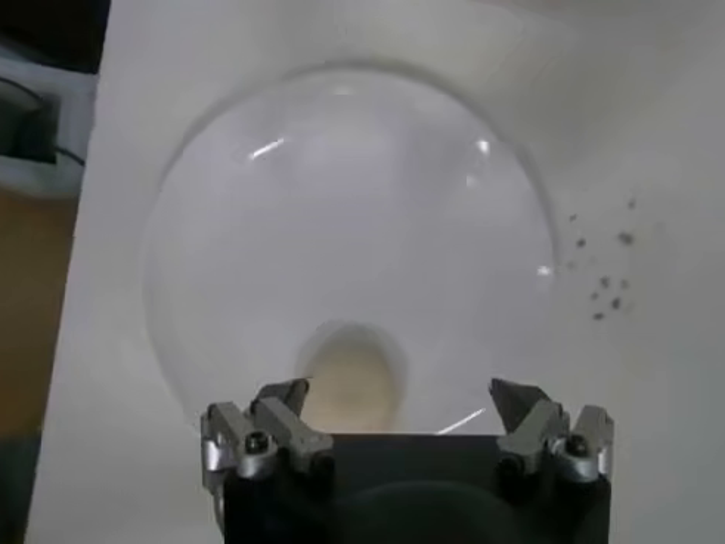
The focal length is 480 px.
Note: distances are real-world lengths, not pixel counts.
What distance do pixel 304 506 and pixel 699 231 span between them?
0.42 metres

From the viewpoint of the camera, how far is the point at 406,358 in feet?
1.27

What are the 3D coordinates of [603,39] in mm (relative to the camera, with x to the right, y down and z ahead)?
(201, -194, 394)

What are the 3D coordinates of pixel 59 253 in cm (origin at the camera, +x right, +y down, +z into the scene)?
(-68.2, -4.2, 110.5)

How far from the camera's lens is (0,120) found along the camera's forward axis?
0.88m

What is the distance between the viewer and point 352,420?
1.241ft

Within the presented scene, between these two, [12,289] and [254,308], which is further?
[12,289]

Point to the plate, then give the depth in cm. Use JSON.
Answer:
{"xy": [344, 223], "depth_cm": 38.3}

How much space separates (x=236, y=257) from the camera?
37.8 centimetres

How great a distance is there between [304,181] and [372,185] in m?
0.05

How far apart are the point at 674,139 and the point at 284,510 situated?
430 mm

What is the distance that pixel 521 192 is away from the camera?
369 mm

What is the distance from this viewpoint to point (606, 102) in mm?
395

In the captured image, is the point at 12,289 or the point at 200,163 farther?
the point at 12,289

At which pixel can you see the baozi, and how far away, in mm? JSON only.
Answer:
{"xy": [350, 379], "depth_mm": 381}

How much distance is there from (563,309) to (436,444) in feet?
0.92

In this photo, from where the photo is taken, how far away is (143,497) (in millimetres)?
377

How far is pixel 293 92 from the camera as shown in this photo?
36.5cm
